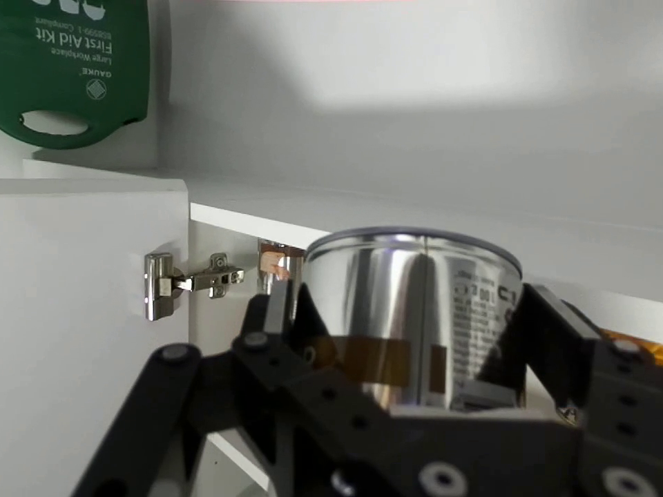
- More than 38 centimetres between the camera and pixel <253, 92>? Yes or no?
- Yes.
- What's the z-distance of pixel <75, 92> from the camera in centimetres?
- 84.3 centimetres.
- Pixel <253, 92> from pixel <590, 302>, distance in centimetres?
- 70.2 centimetres.
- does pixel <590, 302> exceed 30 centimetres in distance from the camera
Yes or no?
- No.
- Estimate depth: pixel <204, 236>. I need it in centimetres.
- 50.1 centimetres.
